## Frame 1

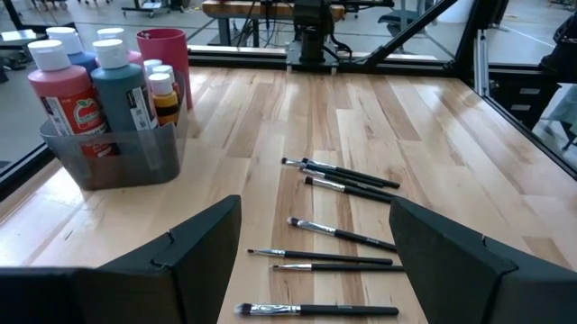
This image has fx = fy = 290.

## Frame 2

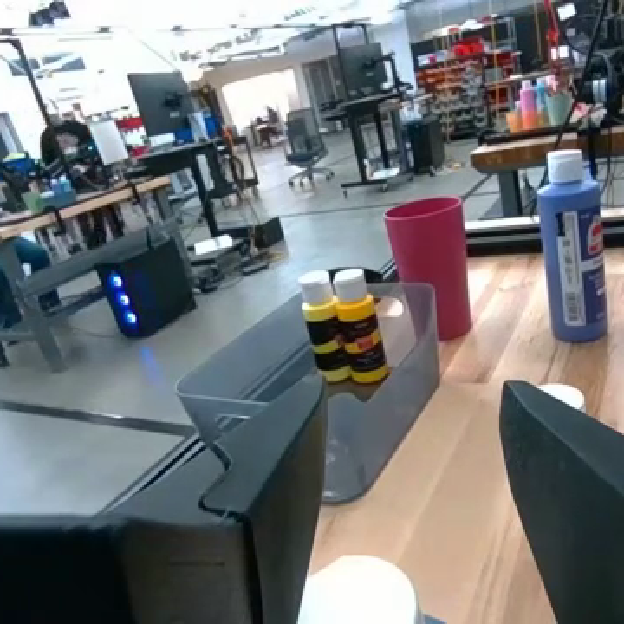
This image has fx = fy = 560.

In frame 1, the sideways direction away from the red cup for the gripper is right.
